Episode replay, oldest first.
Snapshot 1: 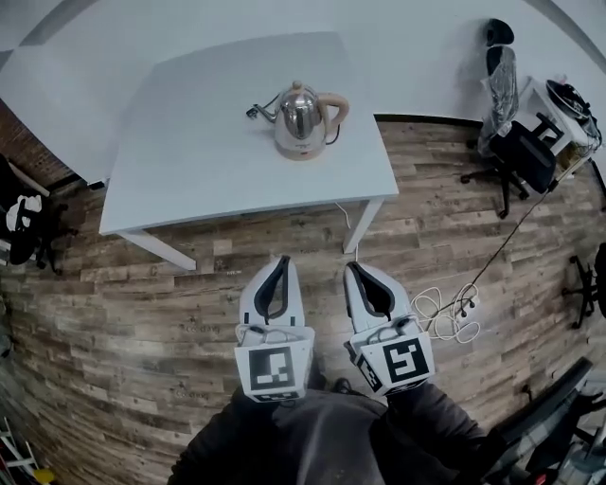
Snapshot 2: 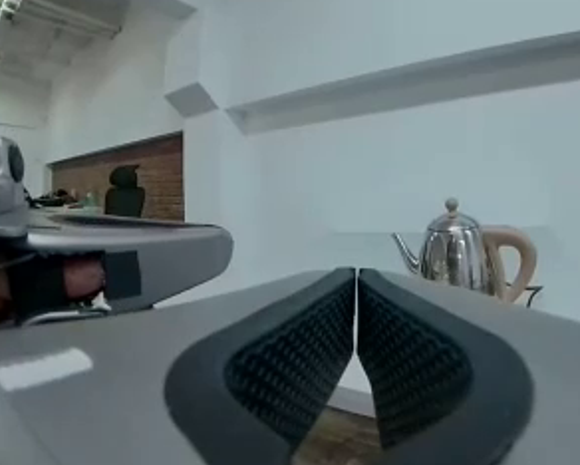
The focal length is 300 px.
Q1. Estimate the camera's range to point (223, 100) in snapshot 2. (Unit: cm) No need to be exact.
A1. ~167 centimetres

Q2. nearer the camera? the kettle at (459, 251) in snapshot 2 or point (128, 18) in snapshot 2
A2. the kettle at (459, 251) in snapshot 2

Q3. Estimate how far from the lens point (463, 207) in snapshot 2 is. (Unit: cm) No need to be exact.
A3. ~112 centimetres

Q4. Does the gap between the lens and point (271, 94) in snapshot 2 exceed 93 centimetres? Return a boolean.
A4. true

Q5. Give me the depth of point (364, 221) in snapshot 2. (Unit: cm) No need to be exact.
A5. ~143 centimetres

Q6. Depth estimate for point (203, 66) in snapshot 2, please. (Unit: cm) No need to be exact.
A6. ~154 centimetres

